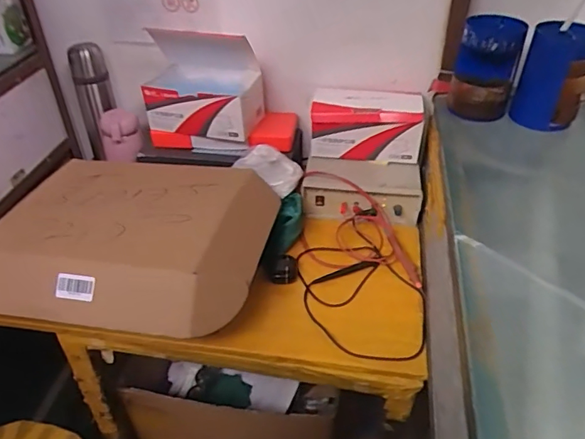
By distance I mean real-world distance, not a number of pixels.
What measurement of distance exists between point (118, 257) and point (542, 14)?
716 millimetres

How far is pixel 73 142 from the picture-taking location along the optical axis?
993 millimetres

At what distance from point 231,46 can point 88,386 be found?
0.586 meters

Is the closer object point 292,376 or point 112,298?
point 112,298

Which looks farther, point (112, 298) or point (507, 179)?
point (507, 179)

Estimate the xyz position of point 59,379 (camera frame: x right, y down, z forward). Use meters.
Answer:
(-0.462, 0.317, 0.971)

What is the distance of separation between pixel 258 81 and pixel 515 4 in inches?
16.54

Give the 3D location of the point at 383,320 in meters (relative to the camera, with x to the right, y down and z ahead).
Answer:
(0.125, 0.140, 0.676)

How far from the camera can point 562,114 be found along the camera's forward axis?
691 mm

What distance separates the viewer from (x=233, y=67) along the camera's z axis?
83.9cm

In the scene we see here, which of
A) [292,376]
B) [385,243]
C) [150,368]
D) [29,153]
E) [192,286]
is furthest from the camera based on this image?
[150,368]

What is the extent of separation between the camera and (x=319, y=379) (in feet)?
2.141

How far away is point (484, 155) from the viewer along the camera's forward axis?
811 millimetres

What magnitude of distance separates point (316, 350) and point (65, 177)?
0.488 metres

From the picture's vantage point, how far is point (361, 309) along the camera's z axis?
0.696m

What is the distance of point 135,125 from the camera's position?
88.5 cm

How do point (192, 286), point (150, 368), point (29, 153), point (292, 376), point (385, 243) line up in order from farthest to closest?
1. point (150, 368)
2. point (29, 153)
3. point (385, 243)
4. point (292, 376)
5. point (192, 286)

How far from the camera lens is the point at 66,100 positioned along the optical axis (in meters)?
0.944

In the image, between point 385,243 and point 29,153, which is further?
point 29,153

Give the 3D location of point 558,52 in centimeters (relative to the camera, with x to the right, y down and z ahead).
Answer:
(36.8, -23.1, 67.5)

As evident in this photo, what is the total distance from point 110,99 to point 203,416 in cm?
59.6

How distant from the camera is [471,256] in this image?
1.757 feet

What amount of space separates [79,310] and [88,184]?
237 millimetres
